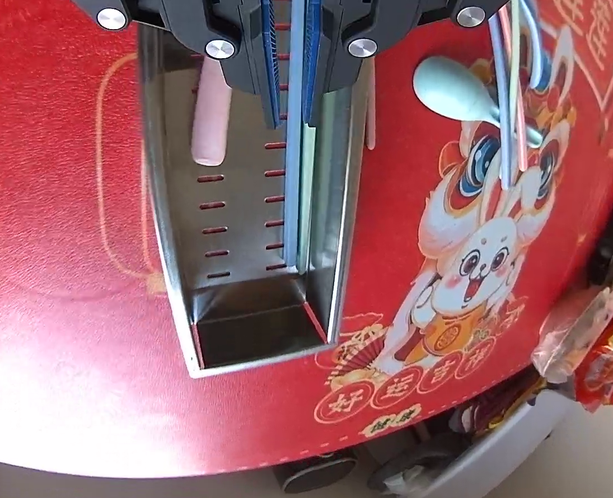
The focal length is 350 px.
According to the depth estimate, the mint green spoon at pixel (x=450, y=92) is 7.2 inches from the camera.
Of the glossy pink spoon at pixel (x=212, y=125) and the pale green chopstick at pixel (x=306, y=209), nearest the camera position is the glossy pink spoon.
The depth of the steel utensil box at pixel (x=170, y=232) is 5.6 inches.
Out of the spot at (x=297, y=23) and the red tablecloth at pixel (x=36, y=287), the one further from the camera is the red tablecloth at pixel (x=36, y=287).
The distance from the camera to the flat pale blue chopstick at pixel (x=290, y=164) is 7.3 inches.
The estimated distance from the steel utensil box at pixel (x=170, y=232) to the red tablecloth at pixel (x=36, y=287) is 4.7 inches.
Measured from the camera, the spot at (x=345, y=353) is 12.0 inches away.
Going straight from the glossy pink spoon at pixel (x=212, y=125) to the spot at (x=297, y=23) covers 2.6 inches.
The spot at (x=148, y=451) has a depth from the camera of 12.0 inches.
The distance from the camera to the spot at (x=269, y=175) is 7.4 inches.
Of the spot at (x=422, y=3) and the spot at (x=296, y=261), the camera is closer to the spot at (x=422, y=3).
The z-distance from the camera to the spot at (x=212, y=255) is 8.0 inches.
